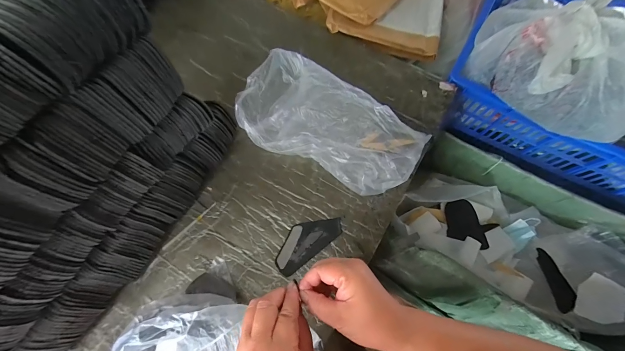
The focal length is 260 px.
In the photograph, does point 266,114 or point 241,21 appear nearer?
point 266,114

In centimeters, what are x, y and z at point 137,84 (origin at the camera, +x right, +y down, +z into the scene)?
(-22.7, -11.7, 34.2)

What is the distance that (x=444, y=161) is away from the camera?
0.759 m

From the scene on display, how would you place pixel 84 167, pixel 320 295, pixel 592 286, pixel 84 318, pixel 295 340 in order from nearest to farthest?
pixel 295 340 < pixel 320 295 < pixel 84 167 < pixel 84 318 < pixel 592 286

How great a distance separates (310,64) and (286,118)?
141 mm

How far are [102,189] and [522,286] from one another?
0.861 meters

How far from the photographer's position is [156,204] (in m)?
0.466

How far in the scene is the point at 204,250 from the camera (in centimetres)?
50.5

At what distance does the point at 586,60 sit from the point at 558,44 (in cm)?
6.2

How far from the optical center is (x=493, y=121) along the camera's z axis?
67.1cm

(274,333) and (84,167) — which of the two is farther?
(84,167)

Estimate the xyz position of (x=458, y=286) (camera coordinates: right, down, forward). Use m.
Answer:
(0.327, 0.251, 0.594)

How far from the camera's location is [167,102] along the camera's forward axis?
0.388m

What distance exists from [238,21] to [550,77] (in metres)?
0.687

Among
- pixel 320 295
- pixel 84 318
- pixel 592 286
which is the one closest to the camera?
pixel 320 295

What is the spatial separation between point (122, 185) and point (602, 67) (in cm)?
79.9

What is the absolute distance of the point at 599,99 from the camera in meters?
0.460

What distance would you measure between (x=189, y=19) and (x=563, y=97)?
848 mm

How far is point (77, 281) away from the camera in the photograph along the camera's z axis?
0.401 m

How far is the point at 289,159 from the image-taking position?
1.864ft

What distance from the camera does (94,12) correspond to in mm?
271

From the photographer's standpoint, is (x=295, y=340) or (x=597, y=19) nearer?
(x=295, y=340)

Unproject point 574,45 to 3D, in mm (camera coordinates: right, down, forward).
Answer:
(437, -218, 442)
